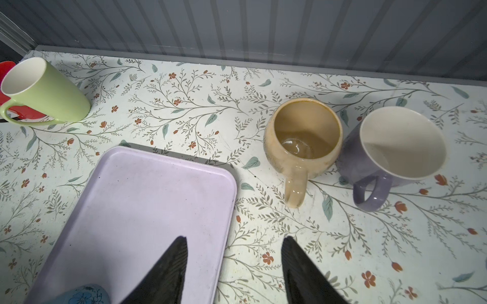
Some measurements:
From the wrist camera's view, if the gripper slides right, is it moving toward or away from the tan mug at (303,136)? toward
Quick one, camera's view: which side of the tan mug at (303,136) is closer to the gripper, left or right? left
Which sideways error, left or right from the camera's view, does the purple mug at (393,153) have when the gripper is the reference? right
